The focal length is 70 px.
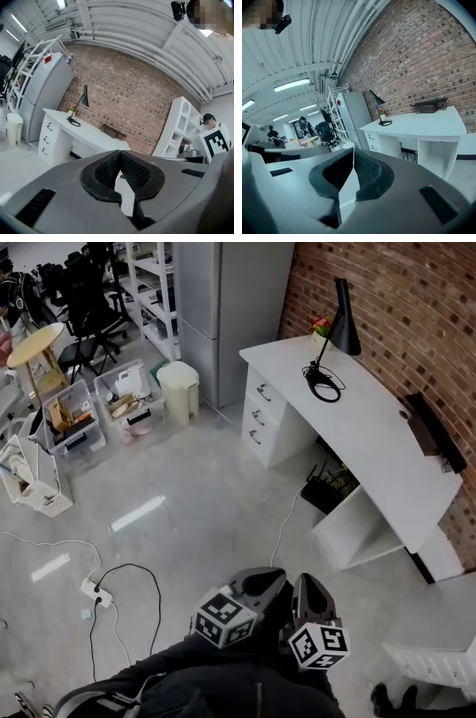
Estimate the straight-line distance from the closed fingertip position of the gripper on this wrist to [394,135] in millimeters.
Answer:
606

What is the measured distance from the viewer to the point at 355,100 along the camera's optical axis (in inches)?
56.86

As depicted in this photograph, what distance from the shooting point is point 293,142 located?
161.7 centimetres

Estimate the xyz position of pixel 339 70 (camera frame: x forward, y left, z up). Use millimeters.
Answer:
(1795, 586, 1404)

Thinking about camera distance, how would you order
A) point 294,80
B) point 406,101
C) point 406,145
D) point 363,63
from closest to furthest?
1. point 406,101
2. point 406,145
3. point 363,63
4. point 294,80

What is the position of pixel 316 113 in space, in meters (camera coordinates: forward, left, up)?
(3.925, 2.708, 0.185)

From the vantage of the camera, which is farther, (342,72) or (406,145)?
(342,72)

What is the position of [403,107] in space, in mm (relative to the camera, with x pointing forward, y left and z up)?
(966, -680, 149)

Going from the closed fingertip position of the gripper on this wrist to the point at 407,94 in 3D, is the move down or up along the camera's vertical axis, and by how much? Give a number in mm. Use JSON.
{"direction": "up", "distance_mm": 368}

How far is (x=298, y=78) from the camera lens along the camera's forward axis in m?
1.608

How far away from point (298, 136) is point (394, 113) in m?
5.826

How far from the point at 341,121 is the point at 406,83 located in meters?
1.595

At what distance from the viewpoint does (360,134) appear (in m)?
1.405

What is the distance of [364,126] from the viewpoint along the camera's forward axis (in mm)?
1130

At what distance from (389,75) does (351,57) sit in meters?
1.237

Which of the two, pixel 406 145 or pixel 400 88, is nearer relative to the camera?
pixel 400 88

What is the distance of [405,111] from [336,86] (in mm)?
2813

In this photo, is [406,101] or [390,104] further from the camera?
[390,104]

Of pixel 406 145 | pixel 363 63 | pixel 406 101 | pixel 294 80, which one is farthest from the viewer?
pixel 294 80

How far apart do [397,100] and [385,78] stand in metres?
0.416

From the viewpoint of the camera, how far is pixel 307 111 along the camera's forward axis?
382.2 centimetres

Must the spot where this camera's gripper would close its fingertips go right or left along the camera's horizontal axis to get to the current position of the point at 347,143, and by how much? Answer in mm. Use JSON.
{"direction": "left", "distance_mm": 241}

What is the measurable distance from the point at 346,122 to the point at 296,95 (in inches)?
121.79

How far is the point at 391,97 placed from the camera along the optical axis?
1081 millimetres

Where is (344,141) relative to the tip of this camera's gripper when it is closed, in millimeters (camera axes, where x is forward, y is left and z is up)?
(2164, 492, -778)

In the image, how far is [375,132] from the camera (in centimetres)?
88.9

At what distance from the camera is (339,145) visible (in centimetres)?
164.5
